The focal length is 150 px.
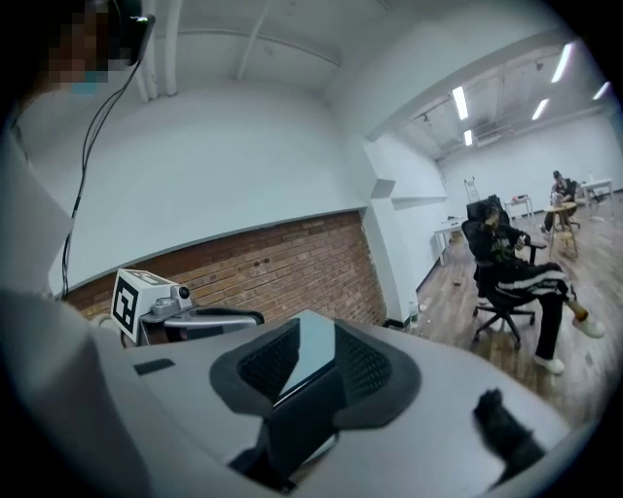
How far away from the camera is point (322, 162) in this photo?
3.926 feet

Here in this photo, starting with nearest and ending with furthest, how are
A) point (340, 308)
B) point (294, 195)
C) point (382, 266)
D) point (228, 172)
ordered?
1. point (228, 172)
2. point (294, 195)
3. point (340, 308)
4. point (382, 266)

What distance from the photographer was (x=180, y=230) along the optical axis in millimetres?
642

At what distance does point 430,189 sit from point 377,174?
2766 mm

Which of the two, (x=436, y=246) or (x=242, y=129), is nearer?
(x=242, y=129)

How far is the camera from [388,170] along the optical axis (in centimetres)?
136.7

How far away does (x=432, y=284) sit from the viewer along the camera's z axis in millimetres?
1992

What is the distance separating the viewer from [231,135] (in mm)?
830

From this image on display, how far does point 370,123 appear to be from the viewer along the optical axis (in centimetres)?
114.5

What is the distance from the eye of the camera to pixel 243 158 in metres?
0.86

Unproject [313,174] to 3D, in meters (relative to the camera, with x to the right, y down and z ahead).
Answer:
(-0.001, -0.613, 1.128)

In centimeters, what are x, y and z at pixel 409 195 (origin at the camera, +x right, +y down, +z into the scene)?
(149.3, -83.9, 200.2)

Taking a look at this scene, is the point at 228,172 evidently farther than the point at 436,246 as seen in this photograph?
No

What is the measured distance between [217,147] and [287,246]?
0.87 meters

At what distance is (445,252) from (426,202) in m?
1.38

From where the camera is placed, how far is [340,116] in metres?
1.36

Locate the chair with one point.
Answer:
(476, 241)

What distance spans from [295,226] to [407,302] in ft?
4.81
